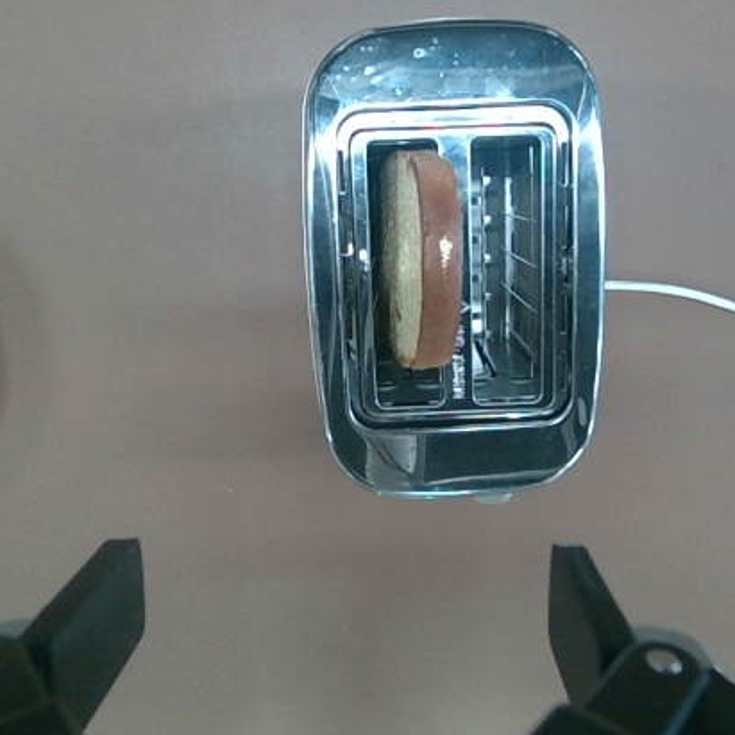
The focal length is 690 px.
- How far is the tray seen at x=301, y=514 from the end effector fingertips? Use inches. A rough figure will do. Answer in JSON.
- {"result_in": null}
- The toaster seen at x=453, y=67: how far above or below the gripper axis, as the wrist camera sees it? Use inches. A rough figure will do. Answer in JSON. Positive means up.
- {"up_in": 6}
